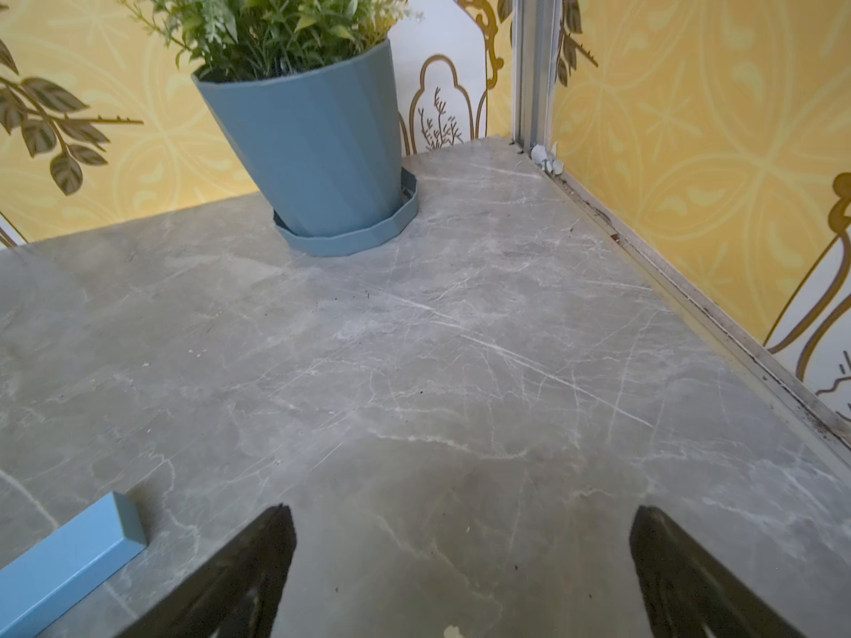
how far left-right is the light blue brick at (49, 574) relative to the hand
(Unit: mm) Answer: left: 176 mm
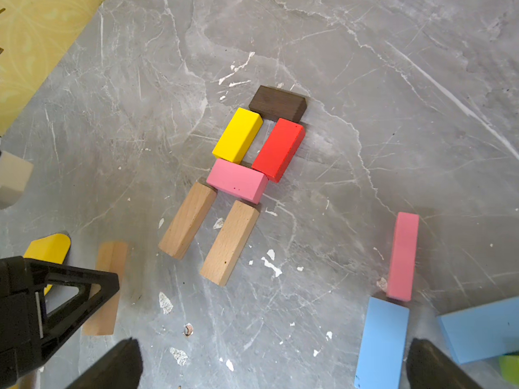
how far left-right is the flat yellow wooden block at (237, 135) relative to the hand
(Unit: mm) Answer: left: 35 mm
